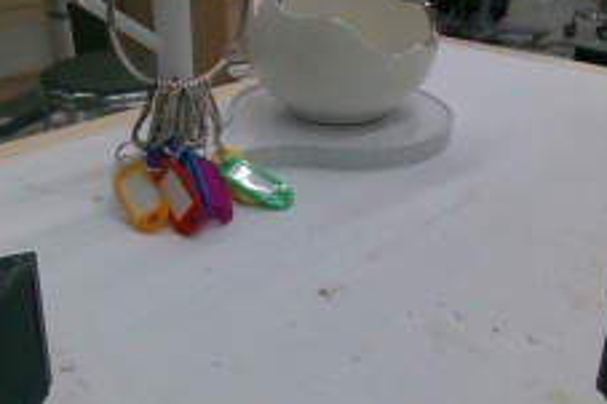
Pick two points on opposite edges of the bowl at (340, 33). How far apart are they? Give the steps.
Actual size: about 12.4 cm
Opposite edges: (252, 7), (421, 81)
Size in the image = sqrt((421 - 252)^2 + (81 - 7)^2) = 184 px
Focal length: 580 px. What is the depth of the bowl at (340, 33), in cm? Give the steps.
Distance = focal length * actual size / size in the image = 580 * 12.4 / 184 = 39.1 cm
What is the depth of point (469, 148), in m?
0.42
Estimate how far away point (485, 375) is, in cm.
22.6
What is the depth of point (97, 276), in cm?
28.0
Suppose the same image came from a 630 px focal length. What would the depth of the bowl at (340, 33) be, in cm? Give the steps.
Distance = focal length * actual size / size in the image = 630 * 12.4 / 184 = 42.5 cm
